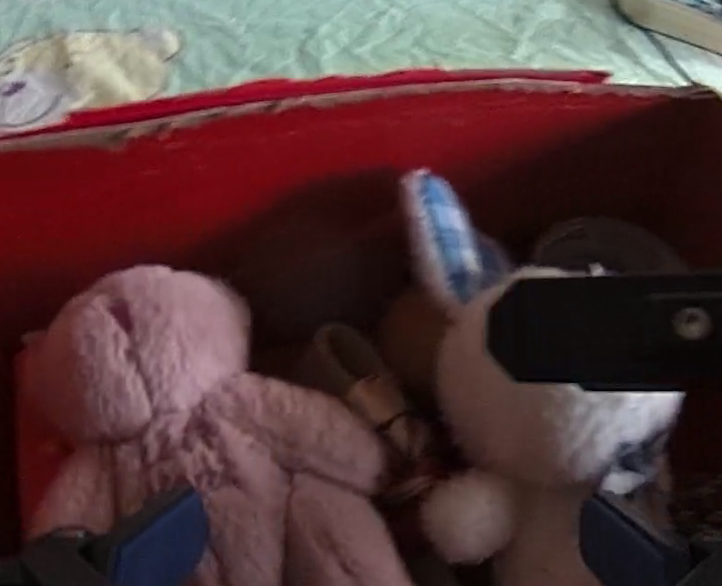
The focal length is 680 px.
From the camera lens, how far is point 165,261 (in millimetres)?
225

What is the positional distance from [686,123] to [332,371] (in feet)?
0.564

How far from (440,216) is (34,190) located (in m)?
0.127

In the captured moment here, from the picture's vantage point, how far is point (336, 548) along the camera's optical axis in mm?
156

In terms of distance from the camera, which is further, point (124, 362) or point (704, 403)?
point (704, 403)

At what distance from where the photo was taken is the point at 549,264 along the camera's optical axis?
0.897 ft

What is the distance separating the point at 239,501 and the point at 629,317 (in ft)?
0.342

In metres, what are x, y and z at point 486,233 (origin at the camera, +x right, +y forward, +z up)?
(0.050, 0.268, 0.024)

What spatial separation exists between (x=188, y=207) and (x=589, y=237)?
0.171 meters

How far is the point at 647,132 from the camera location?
249mm

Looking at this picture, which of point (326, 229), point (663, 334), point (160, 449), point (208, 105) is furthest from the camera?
point (326, 229)

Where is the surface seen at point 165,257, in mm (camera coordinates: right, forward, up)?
(-67, 225, 13)

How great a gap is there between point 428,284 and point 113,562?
137mm

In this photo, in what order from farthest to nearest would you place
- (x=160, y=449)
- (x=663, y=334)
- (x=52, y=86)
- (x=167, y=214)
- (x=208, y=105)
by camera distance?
(x=52, y=86) > (x=167, y=214) > (x=208, y=105) > (x=160, y=449) > (x=663, y=334)

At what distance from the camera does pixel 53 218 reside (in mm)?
196

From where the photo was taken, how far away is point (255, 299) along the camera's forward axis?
25.3cm

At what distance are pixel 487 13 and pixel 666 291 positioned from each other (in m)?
0.496

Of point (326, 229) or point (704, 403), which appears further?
point (704, 403)

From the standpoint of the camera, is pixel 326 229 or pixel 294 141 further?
pixel 326 229

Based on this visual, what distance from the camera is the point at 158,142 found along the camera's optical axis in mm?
189

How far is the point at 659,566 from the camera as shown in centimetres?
9.5

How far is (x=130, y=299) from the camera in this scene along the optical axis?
0.174 m

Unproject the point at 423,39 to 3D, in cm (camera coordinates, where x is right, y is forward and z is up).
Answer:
(4.5, 48.2, 19.0)
